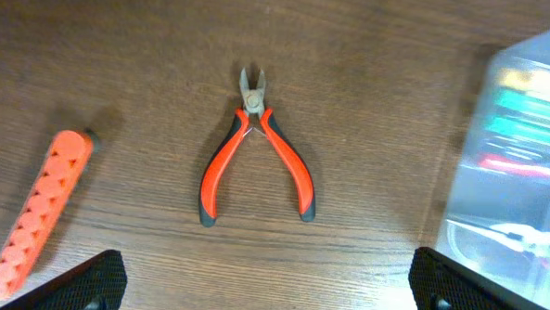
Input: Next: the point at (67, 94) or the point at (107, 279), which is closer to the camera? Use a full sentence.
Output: Of the two, the point at (67, 94) and the point at (107, 279), the one nearest the camera is the point at (107, 279).
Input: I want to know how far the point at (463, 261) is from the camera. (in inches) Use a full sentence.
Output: The range from the camera to the point at (463, 261) is 8.8 inches.
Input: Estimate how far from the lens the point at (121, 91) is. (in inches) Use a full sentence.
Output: The point at (121, 91) sits 8.1 inches from the camera.
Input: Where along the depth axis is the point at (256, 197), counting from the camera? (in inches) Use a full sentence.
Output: Looking through the camera, the point at (256, 197) is about 8.5 inches away.
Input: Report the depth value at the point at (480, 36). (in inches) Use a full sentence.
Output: By my estimate, the point at (480, 36) is 8.4 inches from the camera.
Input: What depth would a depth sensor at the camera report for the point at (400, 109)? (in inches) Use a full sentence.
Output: Along the camera's viewing axis, the point at (400, 109) is 8.5 inches out.
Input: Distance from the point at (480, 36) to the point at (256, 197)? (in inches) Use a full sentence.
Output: The point at (256, 197) and the point at (480, 36) are 7.7 inches apart.
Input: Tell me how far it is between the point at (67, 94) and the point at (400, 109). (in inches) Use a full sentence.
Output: The Euclidean distance from the point at (67, 94) to the point at (400, 109) measures 9.1 inches.
